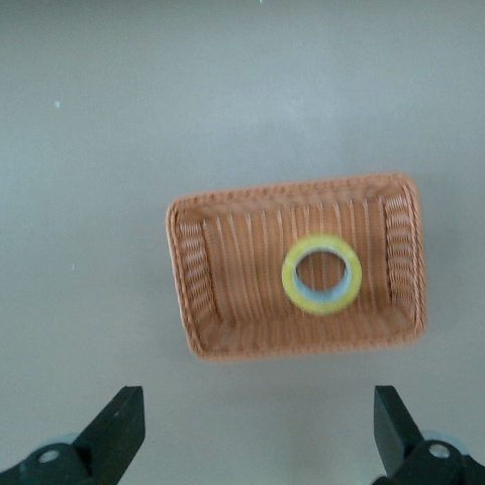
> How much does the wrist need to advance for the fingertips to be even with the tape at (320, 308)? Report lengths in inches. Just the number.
15.5
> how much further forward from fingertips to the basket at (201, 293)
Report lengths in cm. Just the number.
41.5
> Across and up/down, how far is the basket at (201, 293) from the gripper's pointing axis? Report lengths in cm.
left 11.4, then down 4.3
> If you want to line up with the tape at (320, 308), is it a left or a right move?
right
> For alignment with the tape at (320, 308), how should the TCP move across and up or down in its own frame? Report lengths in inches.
right 2.4, then down 2.4
